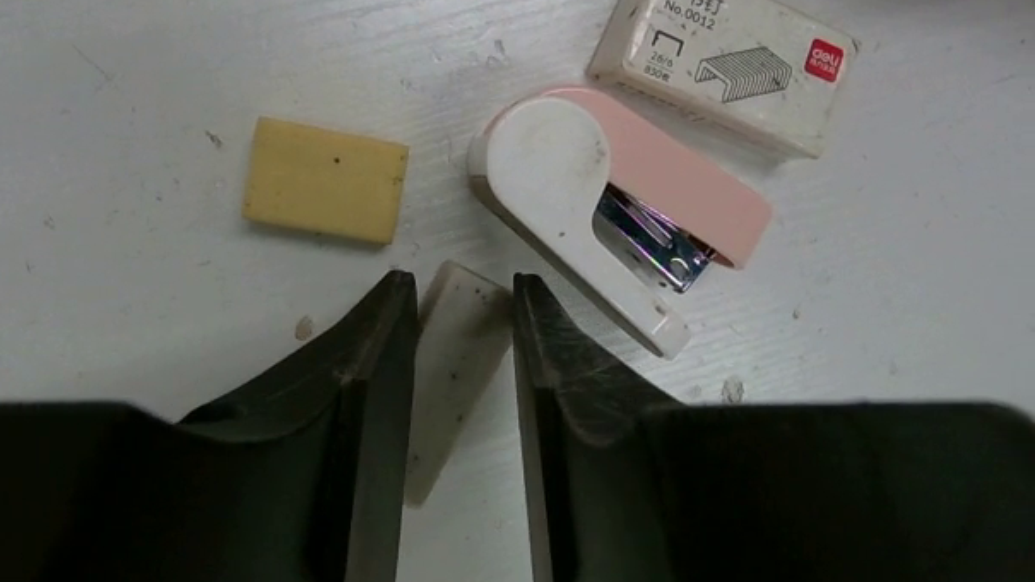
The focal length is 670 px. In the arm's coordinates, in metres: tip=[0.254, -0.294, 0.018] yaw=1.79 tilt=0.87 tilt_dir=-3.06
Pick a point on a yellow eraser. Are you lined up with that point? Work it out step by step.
Yellow eraser: pixel (319, 178)
Spot straight below the gripper: (463, 283)
Gap right in the picture: about -0.031 m
Gap up in the picture: about 0.024 m
Picture right, in the arm's axes = (cos(yaw), sin(yaw)) = (cos(1.79), sin(1.79)) = (-0.217, 0.976)
Picture up, in the arm's axes = (-sin(yaw), cos(yaw)) = (-0.976, -0.217)
Move = gap right * picture right + gap up * picture up = -0.031 * (-0.217, 0.976) + 0.024 * (-0.976, -0.217) = (-0.017, -0.035) m
Target = tip + move = (0.254, -0.294) + (-0.017, -0.035) = (0.237, -0.329) m
Length of the move = sqrt((-0.017)^2 + (-0.035)^2) = 0.039 m
Lined up (within 0.02 m)? 0.039 >= 0.02, so no
